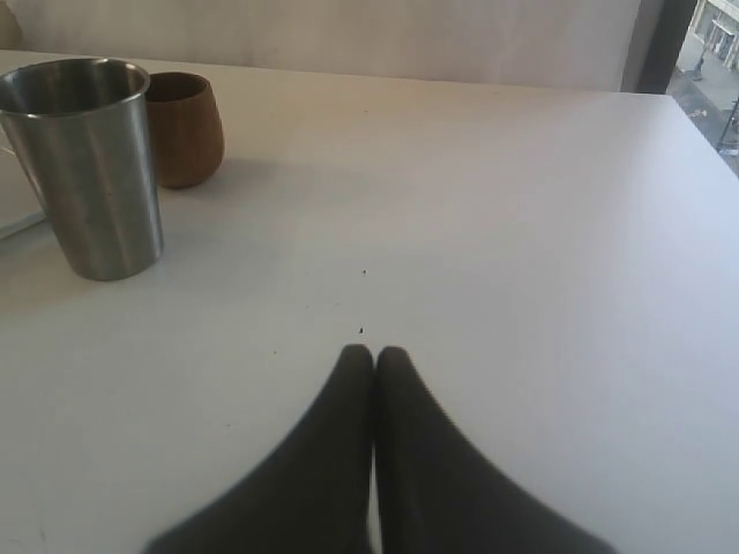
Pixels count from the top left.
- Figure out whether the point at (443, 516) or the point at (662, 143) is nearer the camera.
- The point at (443, 516).
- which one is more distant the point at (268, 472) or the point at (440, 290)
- The more distant is the point at (440, 290).
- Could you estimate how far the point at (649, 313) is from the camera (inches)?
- That's 14.1 inches.
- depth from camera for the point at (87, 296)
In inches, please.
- The depth is 13.9 inches.
